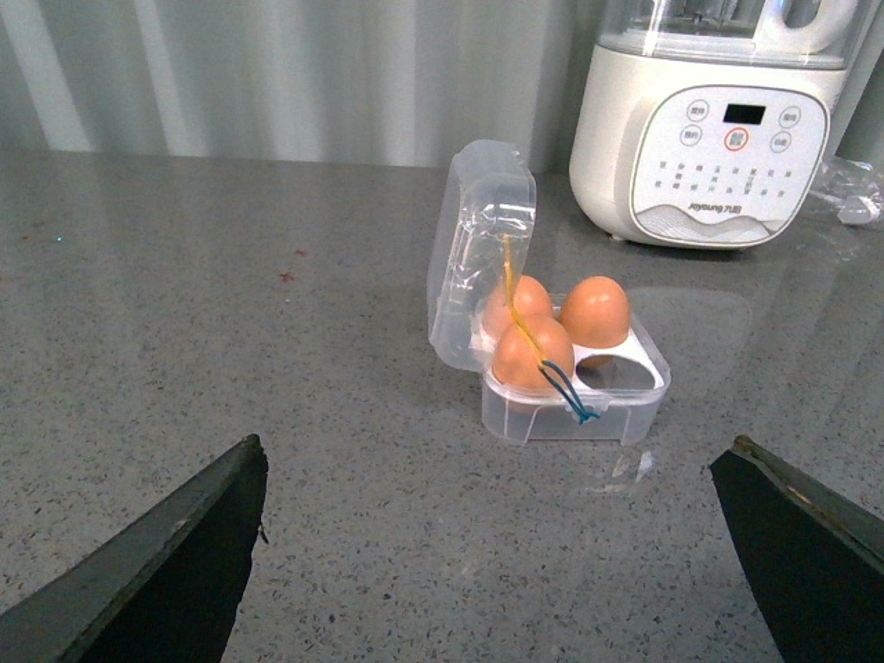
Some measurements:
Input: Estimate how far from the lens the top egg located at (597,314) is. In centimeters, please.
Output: Somewhere near 31.1 cm.
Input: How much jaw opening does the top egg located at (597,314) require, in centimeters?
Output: I'd estimate 3.9 cm.
